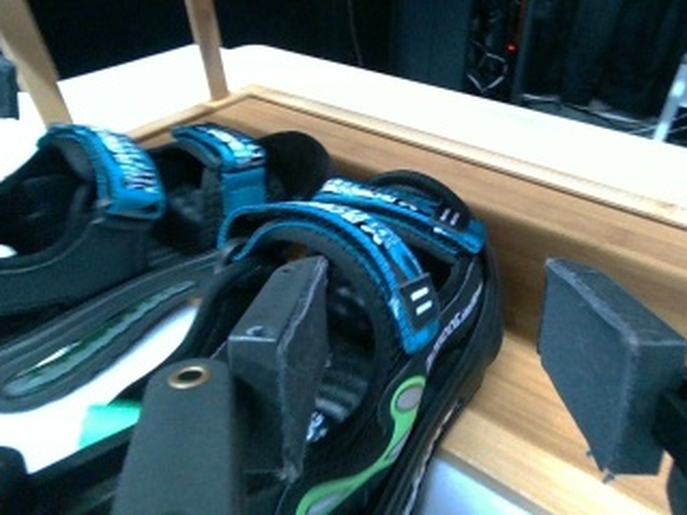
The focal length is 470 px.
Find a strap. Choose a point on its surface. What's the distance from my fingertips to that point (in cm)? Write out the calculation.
Where the fingertips would meet: pixel (424, 284), depth ≈ 11.2 cm
Strap: pixel (108, 162), depth ≈ 17.5 cm
Forward = object depth − fingertip depth = 17.5 − 11.2 = 6.3 cm
Right of the fingertips ≈ -11.4 cm
Down from the fingertips ≈ -4.3 cm
Total distance = √(forward² + right² + down²) = √(6.3² + (-11.4)² + (-4.3)²) = 13.7 cm
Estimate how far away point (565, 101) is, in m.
2.12
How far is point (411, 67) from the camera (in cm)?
153.7
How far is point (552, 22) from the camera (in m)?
1.93
